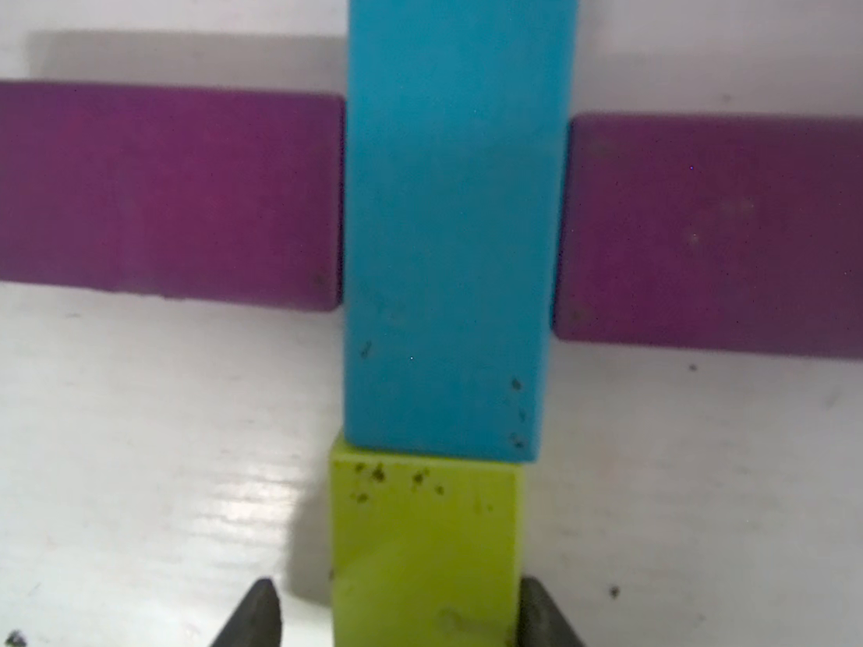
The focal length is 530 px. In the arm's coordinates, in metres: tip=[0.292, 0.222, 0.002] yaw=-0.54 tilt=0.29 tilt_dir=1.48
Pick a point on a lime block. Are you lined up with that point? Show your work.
Lime block: pixel (422, 575)
Going straight down, the gripper lands at: (386, 609)
Error right in the picture ≈ 0.007 m
Error up in the picture ≈ 0.019 m
Picture right, in the arm's axes = (cos(yaw), sin(yaw)) = (cos(-0.54), sin(-0.54)) = (0.858, -0.514)
Picture up, in the arm's axes = (-sin(yaw), cos(yaw)) = (0.514, 0.858)
Move = error right × picture right + error up × picture up = 0.007 × (0.858, -0.514) + 0.019 × (0.514, 0.858) = (0.016, 0.013) m
New position = tip + move = (0.292, 0.222) + (0.016, 0.013) = (0.308, 0.235) m
Distance to move = √(0.016² + 0.013²) = 0.021 m
Lined up (within 0.02 m)? 0.021 ≥ 0.02, so no
